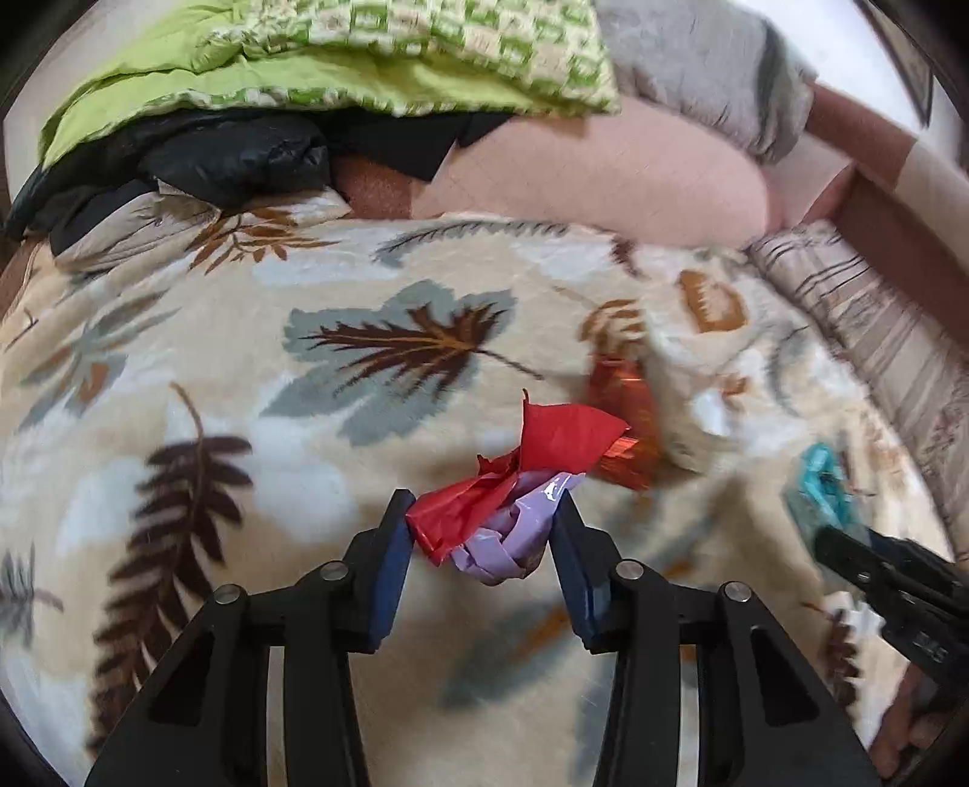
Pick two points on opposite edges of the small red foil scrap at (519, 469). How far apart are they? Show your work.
Real size: about 6.4 cm
Opposite edges: (429, 558), (585, 405)
Size in pixels = sqrt((585 - 429)^2 + (558 - 405)^2) = 219 px
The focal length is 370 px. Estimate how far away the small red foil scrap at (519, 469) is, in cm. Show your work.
Distance = focal length * real size / size in pixels = 370 * 6.4 / 219 = 10.8 cm
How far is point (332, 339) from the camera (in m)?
0.21
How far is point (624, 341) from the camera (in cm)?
25.6
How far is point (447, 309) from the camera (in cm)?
24.3
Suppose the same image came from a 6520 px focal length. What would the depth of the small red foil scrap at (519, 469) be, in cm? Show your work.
Distance = focal length * real size / size in pixels = 6520 * 6.4 / 219 = 190.5 cm
